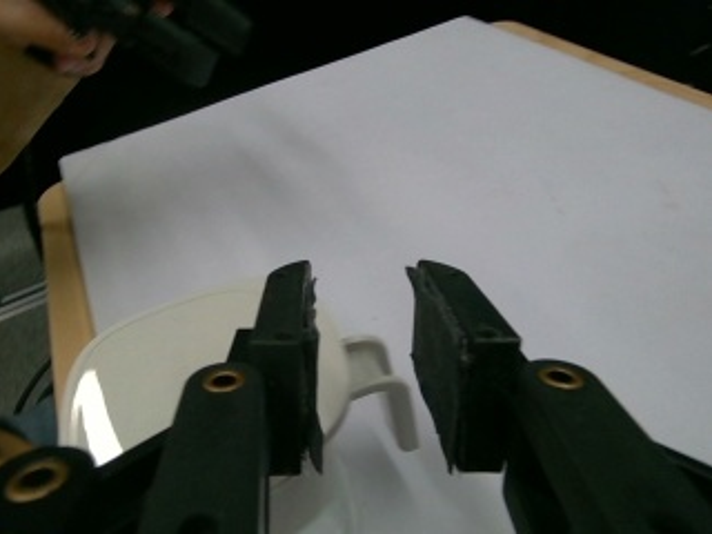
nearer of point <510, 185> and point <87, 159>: point <510, 185>
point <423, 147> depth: 41.5 cm
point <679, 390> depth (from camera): 25.2 cm
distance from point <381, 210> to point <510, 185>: 9.9 cm
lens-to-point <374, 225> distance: 35.5 cm
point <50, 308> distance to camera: 32.7 cm
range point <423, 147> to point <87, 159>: 32.0 cm
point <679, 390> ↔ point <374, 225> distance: 20.3 cm
